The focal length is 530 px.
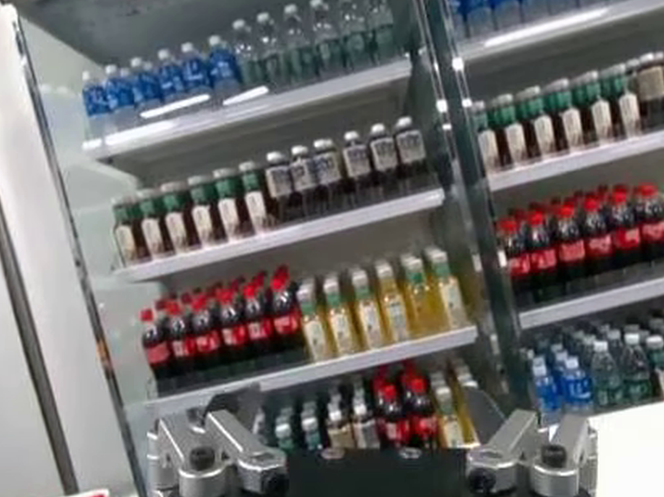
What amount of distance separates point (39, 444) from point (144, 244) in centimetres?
119.0

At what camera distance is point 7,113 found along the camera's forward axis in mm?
1991

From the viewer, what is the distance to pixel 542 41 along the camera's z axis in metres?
1.403

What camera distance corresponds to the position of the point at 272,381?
134.7 cm

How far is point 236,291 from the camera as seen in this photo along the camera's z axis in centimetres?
141.5

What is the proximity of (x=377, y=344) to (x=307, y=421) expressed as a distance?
0.279 m

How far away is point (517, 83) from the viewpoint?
1.586 m

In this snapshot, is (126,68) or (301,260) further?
(301,260)

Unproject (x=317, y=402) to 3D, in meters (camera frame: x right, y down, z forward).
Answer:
(-0.043, 0.448, 1.530)

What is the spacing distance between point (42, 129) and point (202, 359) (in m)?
0.687

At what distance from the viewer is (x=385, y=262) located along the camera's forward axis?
58.91 inches

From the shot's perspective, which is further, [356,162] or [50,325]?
[50,325]

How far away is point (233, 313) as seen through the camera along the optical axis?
1392 mm

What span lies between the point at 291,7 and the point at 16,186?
131.5 cm

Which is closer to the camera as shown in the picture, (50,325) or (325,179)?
(325,179)

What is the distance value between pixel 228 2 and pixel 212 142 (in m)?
0.383

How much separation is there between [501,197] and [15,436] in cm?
201.5

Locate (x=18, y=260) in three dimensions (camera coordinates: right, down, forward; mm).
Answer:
(-1204, 47, 2023)

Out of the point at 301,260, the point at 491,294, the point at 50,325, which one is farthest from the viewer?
the point at 50,325

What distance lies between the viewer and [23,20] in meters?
1.325

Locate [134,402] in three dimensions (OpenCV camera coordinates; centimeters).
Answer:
(-51.2, 40.0, 135.8)

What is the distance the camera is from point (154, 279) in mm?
1695

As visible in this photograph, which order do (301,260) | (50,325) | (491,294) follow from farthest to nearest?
(50,325) > (301,260) > (491,294)
